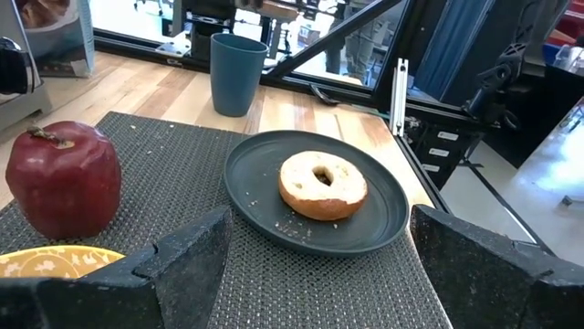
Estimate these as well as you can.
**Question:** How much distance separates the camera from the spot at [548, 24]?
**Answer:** Its depth is about 53.7 centimeters.

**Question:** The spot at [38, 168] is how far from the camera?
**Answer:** Estimated at 17.7 centimeters.

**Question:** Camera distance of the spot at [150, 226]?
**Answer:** 24.8 centimeters, roughly.

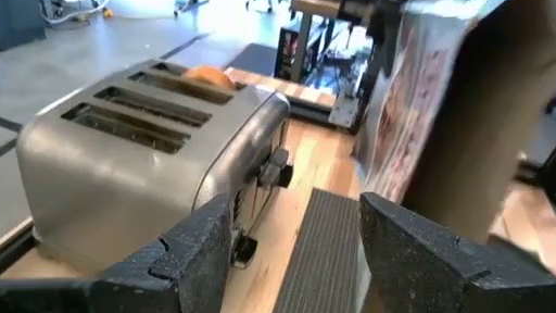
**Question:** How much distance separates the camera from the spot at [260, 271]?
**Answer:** Its depth is about 45.8 centimeters.

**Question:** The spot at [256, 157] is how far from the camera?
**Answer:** Estimated at 38.6 centimeters.

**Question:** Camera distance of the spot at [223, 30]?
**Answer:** 375.8 centimeters, roughly.

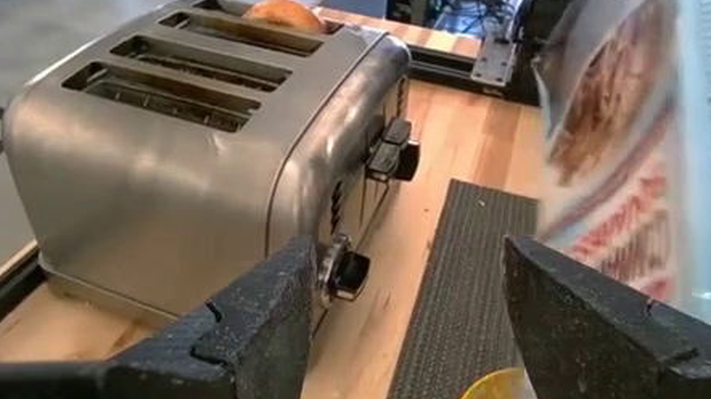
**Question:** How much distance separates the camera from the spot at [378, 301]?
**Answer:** Its depth is about 46.2 centimeters.

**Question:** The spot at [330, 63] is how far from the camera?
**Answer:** Estimated at 39.2 centimeters.

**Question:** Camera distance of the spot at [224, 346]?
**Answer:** 6.3 centimeters, roughly.

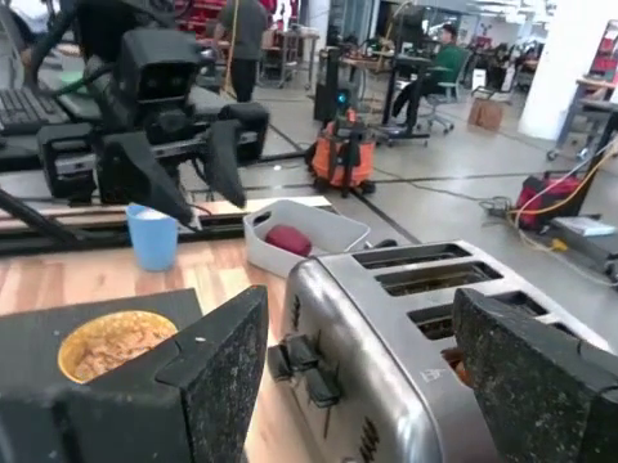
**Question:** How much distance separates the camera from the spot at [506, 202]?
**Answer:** Its depth is about 349.6 centimeters.

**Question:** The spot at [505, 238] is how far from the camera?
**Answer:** Estimated at 305.5 centimeters.

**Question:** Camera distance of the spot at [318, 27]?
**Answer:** 556.7 centimeters, roughly.

